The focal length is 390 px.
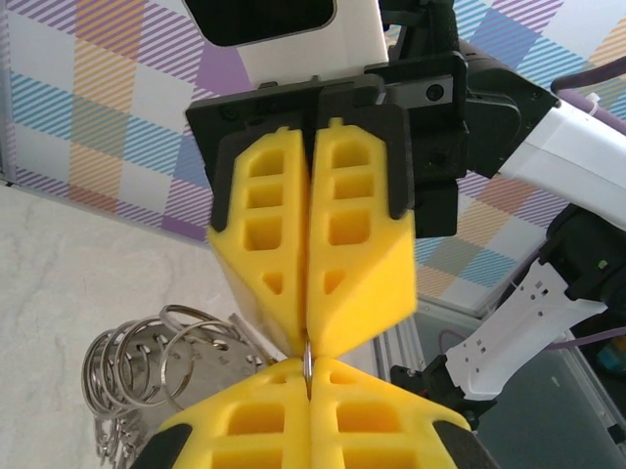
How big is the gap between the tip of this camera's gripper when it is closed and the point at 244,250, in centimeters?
3.6

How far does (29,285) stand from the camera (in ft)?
1.670

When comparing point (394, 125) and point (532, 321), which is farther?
point (532, 321)

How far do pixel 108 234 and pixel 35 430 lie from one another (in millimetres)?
312

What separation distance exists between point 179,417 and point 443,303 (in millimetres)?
859

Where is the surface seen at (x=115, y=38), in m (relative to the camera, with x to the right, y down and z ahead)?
(-0.278, -0.287, 0.552)

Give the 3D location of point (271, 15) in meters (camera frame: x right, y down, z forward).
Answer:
(-0.011, -0.066, 0.114)

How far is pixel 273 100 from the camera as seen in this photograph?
13.0cm

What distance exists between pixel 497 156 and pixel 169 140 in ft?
1.841

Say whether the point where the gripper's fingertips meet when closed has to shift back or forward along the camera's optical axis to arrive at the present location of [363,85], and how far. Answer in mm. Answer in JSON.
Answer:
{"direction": "forward", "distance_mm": 25}

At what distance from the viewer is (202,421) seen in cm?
6.4

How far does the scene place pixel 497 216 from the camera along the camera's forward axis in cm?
73.2

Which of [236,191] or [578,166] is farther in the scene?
[578,166]

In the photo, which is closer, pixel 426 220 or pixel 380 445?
pixel 380 445

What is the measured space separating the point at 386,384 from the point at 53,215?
26.98 inches

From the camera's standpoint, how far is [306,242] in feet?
0.323

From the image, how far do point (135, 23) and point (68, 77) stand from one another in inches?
5.64

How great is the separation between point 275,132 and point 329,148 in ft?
0.069

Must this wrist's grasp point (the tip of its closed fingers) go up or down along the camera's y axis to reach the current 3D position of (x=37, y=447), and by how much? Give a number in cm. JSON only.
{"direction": "down", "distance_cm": 18.1}

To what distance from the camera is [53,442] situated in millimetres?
395

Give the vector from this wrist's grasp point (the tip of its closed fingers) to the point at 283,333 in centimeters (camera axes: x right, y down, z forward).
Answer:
(-0.6, -1.3, -0.7)

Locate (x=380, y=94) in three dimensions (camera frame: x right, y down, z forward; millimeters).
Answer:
(22, -43, 116)

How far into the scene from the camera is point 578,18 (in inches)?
20.84

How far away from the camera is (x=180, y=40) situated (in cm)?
55.3

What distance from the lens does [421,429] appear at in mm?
62

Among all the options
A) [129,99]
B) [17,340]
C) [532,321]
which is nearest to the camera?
[532,321]

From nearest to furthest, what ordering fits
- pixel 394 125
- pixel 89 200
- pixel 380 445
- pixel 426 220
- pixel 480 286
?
pixel 380 445, pixel 394 125, pixel 426 220, pixel 89 200, pixel 480 286
